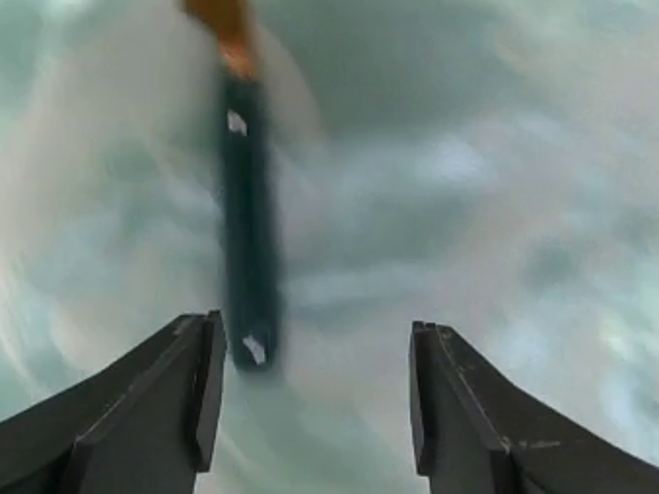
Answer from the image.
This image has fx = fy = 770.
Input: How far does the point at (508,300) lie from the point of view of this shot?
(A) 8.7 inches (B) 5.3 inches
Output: A
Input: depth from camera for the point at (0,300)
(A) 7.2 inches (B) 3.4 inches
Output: A
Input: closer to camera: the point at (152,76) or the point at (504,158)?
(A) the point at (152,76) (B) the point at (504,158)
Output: A
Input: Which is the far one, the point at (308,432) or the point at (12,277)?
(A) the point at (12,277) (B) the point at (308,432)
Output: B
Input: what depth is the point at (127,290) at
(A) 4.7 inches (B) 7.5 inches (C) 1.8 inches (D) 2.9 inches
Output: B
